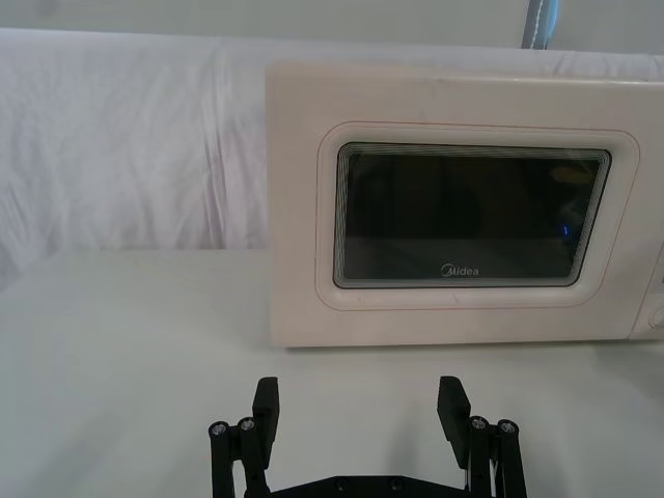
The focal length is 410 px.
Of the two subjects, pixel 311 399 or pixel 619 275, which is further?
pixel 619 275

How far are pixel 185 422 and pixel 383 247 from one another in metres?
0.211

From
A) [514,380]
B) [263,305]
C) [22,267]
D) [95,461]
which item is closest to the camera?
[95,461]

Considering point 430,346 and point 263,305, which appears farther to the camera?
point 263,305

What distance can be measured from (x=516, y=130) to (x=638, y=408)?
0.829 ft

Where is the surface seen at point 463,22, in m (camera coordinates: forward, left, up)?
(0.843, -0.265, 0.471)

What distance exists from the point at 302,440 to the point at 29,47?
0.647 metres

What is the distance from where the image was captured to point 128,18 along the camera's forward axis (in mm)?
784

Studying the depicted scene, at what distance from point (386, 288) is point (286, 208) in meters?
0.115

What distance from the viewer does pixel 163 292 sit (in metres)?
0.506

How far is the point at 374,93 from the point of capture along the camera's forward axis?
0.963 ft

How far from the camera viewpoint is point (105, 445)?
0.298m

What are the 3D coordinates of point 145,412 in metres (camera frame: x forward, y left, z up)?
(0.328, 0.152, -0.131)

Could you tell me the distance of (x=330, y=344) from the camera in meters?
0.380

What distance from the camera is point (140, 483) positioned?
0.889ft

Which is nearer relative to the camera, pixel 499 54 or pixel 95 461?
pixel 95 461

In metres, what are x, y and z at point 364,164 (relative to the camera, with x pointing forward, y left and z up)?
(0.316, -0.023, 0.066)

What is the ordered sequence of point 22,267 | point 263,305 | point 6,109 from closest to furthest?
point 263,305, point 6,109, point 22,267

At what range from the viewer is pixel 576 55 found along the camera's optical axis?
2.136 feet

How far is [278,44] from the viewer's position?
608 mm

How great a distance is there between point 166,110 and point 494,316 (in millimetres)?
538

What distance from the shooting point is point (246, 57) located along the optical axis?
600mm

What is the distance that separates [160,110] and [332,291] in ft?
1.449
